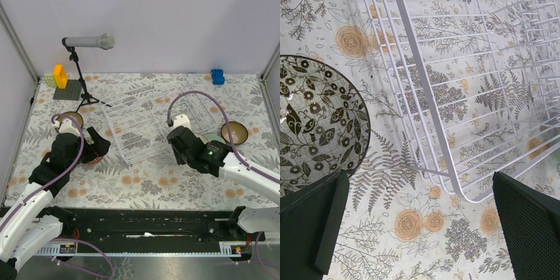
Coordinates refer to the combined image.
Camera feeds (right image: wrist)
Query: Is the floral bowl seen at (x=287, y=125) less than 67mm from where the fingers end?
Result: no
